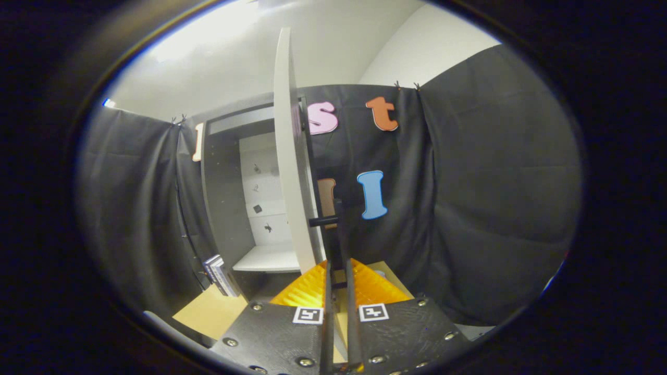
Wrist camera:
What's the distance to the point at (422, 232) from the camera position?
41cm

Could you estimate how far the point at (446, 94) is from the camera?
30cm

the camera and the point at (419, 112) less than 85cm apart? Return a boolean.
True

